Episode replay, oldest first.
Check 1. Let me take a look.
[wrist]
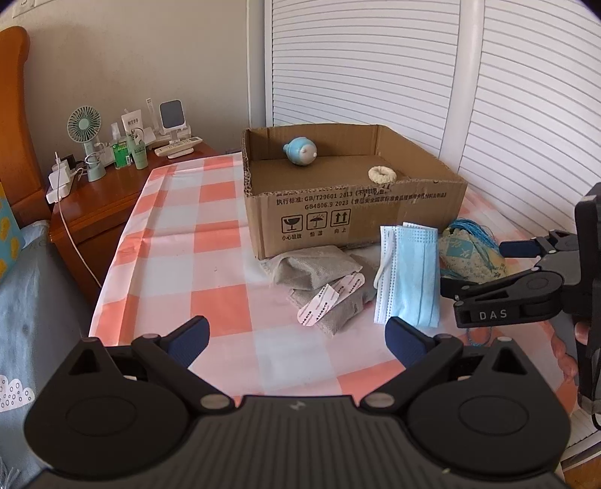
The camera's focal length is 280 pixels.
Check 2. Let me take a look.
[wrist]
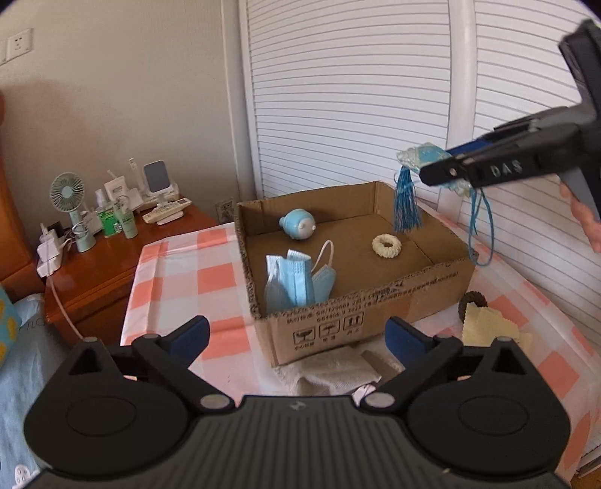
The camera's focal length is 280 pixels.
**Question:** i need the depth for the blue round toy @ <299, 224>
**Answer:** about 16.1 inches

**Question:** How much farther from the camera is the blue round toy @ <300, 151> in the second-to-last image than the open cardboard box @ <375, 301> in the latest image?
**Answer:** 6.5 inches

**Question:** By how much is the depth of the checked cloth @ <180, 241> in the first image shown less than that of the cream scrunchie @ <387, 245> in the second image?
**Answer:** 3.0 inches

